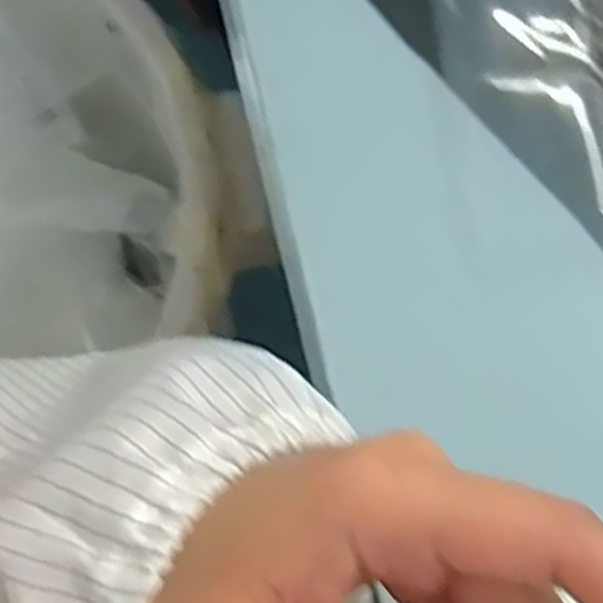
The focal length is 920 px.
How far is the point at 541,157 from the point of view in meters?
0.336

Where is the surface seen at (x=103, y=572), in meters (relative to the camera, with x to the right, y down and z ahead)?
(-0.040, 0.056, 0.194)

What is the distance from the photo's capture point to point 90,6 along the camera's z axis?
641mm

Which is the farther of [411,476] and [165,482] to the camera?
[165,482]

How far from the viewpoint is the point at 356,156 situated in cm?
35.6

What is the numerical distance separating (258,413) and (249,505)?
3.5 centimetres

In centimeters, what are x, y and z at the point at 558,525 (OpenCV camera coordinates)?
(4.9, 4.3, 16.9)

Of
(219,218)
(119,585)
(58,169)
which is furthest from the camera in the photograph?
(58,169)

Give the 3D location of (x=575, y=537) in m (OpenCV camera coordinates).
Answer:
(0.052, 0.045, 0.169)

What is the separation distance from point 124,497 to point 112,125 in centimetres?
60.6

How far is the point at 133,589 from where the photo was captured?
0.191 meters

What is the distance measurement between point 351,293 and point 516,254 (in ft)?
0.207

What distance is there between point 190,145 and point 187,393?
0.385 metres

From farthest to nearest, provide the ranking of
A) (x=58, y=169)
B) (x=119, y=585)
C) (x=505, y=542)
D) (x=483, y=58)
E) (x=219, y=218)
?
(x=58, y=169), (x=219, y=218), (x=483, y=58), (x=119, y=585), (x=505, y=542)

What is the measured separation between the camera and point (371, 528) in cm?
17.7

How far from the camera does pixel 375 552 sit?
178 millimetres

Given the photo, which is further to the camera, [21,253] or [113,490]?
[21,253]

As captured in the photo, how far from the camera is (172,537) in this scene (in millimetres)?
196

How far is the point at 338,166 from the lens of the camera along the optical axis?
0.354 m

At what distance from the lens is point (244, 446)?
21.5 cm

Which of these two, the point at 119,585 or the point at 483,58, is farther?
the point at 483,58

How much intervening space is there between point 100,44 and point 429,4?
0.345 meters

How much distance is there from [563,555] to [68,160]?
56.7cm
